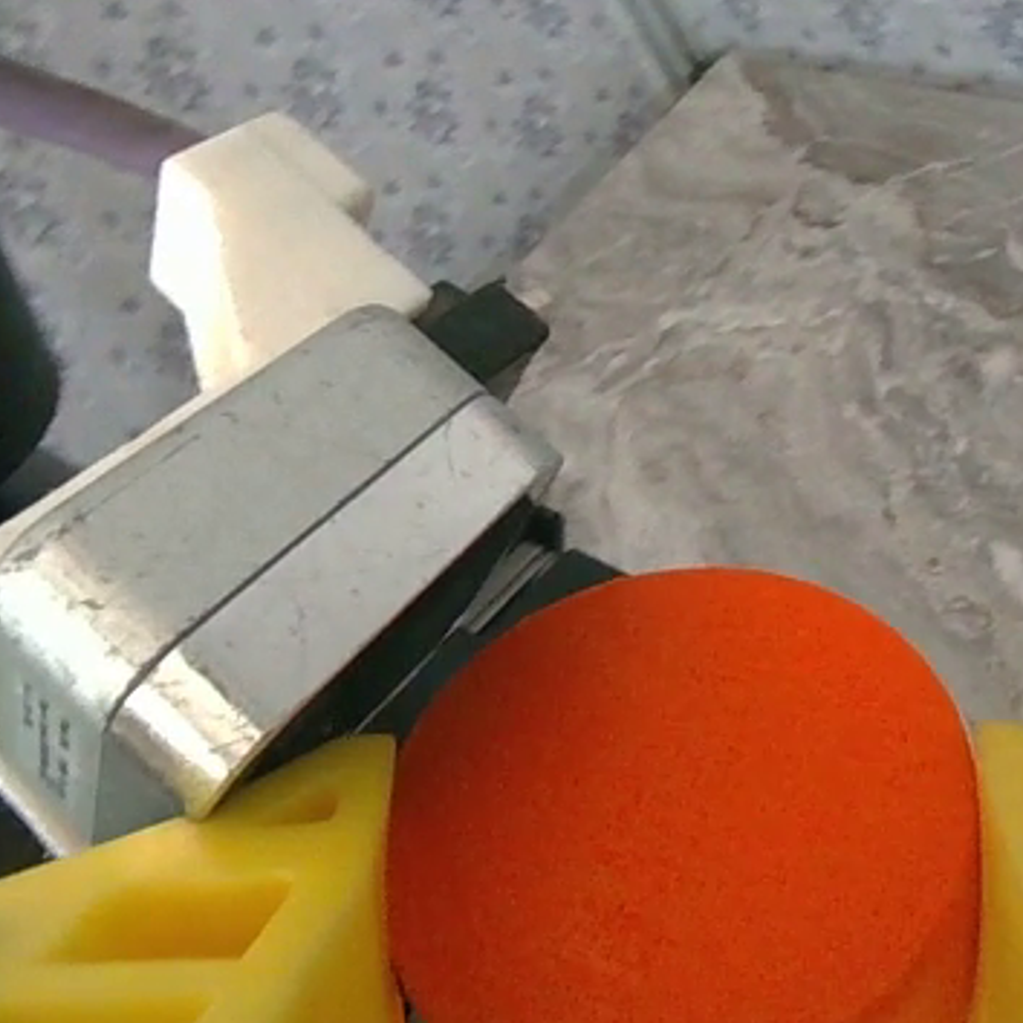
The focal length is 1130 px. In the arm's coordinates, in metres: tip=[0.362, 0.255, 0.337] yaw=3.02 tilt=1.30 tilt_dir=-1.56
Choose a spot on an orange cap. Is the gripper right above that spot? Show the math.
Orange cap: at (689, 807)
Where the gripper would land: (675, 801)
Gap right in the picture ≈ 0.006 m
Gap up in the picture ≈ -0.006 m
Picture right, in the arm's axes = (cos(yaw), sin(yaw)) = (cos(3.02), sin(3.02)) = (-0.993, 0.121)
Picture up, in the arm's axes = (-sin(yaw), cos(yaw)) = (-0.121, -0.993)
Move = gap right × picture right + gap up × picture up = 0.006 × (-0.993, 0.121) + (-0.006) × (-0.121, -0.993) = (-0.005, 0.007) m
Target = tip + move = (0.362, 0.255) + (-0.005, 0.007) = (0.357, 0.262) m
Length of the move = √((-0.005)² + 0.007²) = 0.009 m
Lined up (within 0.02 m)? 0.009 < 0.02, so yes
